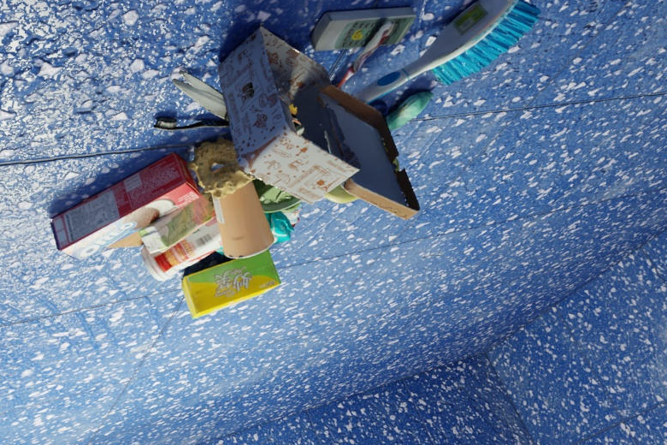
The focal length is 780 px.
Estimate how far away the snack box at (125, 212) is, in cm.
109.8
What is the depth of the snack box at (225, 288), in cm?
141.8
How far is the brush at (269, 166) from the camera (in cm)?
109.1
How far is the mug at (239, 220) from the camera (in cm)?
114.6
